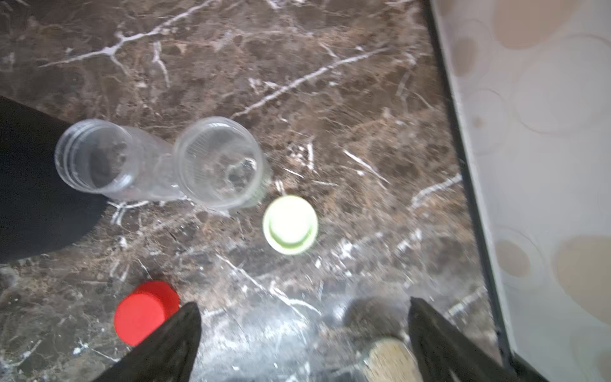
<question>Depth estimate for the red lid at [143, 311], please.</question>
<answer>275 mm</answer>
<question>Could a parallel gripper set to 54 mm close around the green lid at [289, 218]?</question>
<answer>no</answer>
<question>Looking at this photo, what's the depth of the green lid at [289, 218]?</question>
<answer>315 mm</answer>
